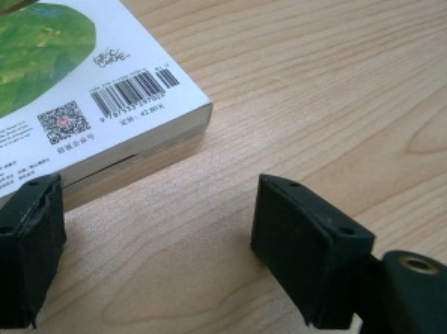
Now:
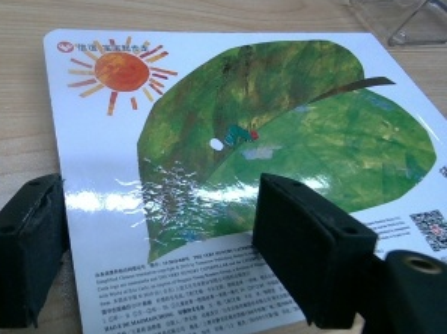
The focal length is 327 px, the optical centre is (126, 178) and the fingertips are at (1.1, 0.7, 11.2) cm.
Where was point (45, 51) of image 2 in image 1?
out of view
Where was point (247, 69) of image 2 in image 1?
out of view
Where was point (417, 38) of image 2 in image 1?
out of view
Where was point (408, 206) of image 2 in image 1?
[39, 107]
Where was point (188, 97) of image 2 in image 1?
out of view
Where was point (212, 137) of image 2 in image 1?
out of view
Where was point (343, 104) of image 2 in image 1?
[2, 26]
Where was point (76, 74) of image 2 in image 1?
out of view
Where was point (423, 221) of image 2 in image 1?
[51, 117]
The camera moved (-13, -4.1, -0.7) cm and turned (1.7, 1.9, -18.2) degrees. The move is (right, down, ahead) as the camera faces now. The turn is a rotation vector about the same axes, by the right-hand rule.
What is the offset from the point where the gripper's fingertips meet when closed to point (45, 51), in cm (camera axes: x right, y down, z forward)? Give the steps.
In image 1: out of view, so can't triangulate
Depth by eye ~ 12.9 cm
Right of the camera = (x - centre x) * depth / focal length = (45 - 126) * 12.9 / 327 = -3.2 cm
Down from the camera = (y - centre y) * depth / focal length = (51 - 178) * 12.9 / 327 = -5.0 cm
Offset = (right, down, depth) - fingertips = (-3.2, -5.0, 12.9) - (1.1, 0.7, 11.2) = (-4.3, -5.7, 1.7) cm
If I closed now, would that point be between the fingertips? no
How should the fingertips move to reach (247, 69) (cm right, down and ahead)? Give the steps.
In image 1: out of view, so can't triangulate
Depth by eye ~ 14.3 cm
Right of the camera = (x - centre x) * depth / focal length = (247 - 126) * 14.3 / 327 = 5.3 cm
Down from the camera = (y - centre y) * depth / focal length = (69 - 178) * 14.3 / 327 = -4.8 cm
Offset = (right, down, depth) - fingertips = (5.3, -4.8, 14.3) - (1.1, 0.7, 11.2) = (4.2, -5.5, 3.1) cm
If I closed now, would that point be between the fingertips? no
